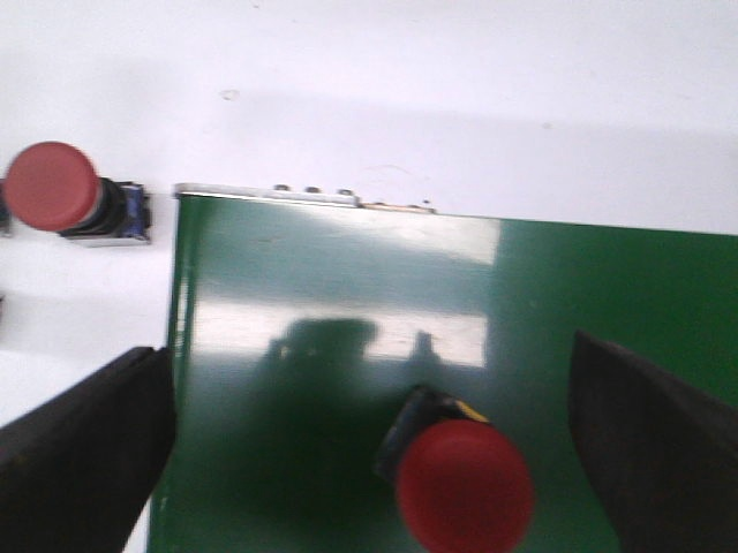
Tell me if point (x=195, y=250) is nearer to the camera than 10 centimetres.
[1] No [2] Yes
1
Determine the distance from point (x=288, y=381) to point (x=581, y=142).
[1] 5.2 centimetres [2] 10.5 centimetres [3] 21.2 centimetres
3
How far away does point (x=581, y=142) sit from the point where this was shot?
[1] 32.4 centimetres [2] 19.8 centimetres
1
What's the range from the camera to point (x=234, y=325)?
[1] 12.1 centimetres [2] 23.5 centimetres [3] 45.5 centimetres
2
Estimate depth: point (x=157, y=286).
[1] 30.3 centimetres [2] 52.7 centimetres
1
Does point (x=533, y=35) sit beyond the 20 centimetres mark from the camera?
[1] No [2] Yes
2
